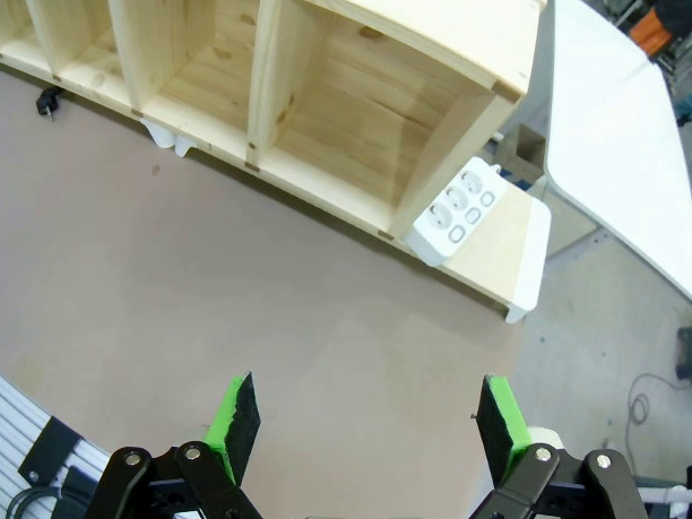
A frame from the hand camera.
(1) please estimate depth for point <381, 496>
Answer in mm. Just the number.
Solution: 449
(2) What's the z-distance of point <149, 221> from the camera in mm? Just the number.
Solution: 503
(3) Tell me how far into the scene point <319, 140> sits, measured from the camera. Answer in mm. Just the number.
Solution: 525
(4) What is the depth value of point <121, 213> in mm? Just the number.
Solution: 496
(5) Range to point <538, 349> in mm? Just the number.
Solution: 1597
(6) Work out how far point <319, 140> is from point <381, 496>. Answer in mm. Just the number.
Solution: 466
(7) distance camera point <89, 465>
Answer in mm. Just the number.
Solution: 477
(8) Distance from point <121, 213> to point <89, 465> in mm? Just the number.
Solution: 384
